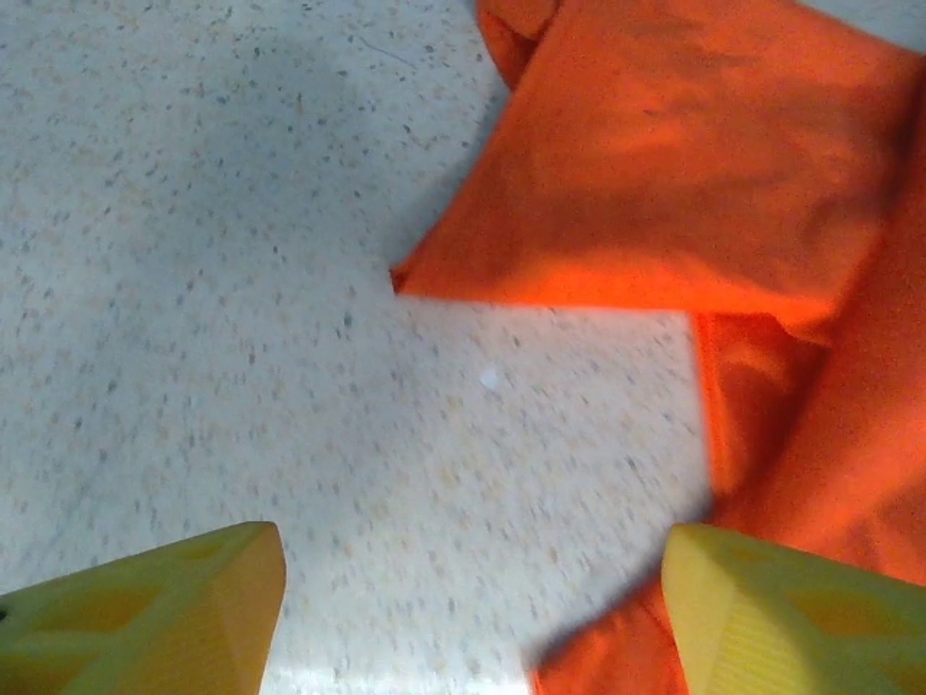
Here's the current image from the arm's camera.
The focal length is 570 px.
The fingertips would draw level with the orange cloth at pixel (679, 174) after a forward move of 19 centimetres.
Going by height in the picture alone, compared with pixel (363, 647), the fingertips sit higher.
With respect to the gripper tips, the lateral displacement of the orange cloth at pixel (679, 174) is 9 centimetres right.
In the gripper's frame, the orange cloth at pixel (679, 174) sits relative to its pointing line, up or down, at 3 centimetres up.
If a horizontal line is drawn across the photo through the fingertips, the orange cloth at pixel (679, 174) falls above it.
